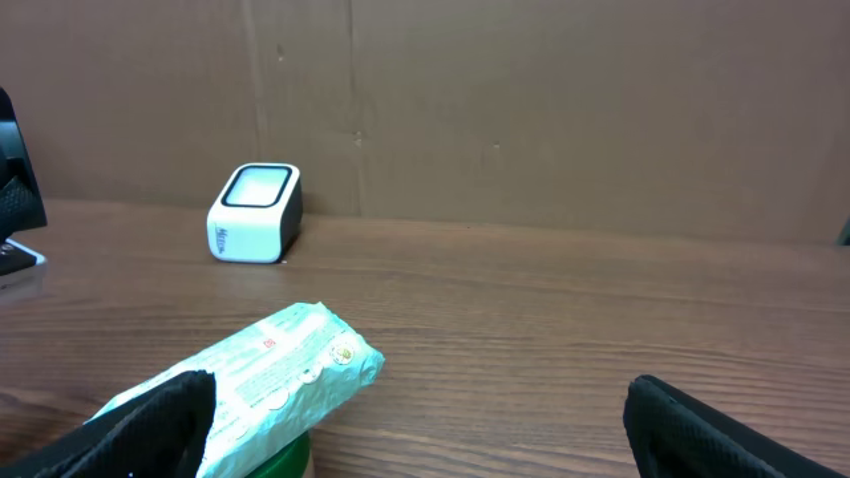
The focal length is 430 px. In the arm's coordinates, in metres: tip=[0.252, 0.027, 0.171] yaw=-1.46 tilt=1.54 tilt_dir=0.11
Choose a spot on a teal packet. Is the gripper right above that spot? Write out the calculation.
Teal packet: pixel (296, 363)
Going straight down, the gripper lands: below the image
Offset right in the image ≈ -0.059 m
Offset up in the image ≈ 0.087 m
Image right, in the arm's axes = (cos(yaw), sin(yaw)) = (cos(-1.46), sin(-1.46)) = (0.111, -0.994)
Image up, in the arm's axes = (-sin(yaw), cos(yaw)) = (0.994, 0.111)
Move = offset right × image right + offset up × image up = -0.059 × (0.111, -0.994) + 0.087 × (0.994, 0.111) = (0.080, 0.068) m
Target = tip + move = (0.252, 0.027) + (0.080, 0.068) = (0.332, 0.095) m
Length of the move = √(0.080² + 0.068²) = 0.105 m
Lined up (within 0.02 m)? 0.105 ≥ 0.02, so no
